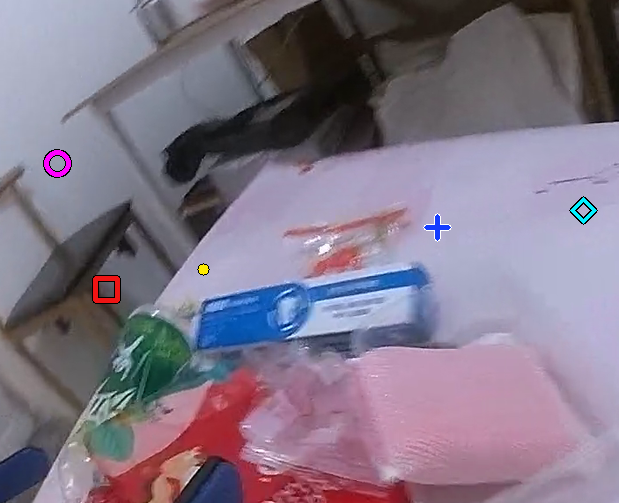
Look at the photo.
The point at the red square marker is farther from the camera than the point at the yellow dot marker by 1097 mm.
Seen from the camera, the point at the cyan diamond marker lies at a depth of 379 mm.
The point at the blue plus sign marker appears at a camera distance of 462 mm.
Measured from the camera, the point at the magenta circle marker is 1587 mm away.
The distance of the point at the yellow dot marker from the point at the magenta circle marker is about 1207 mm.
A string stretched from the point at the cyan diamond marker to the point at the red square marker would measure 1640 mm.
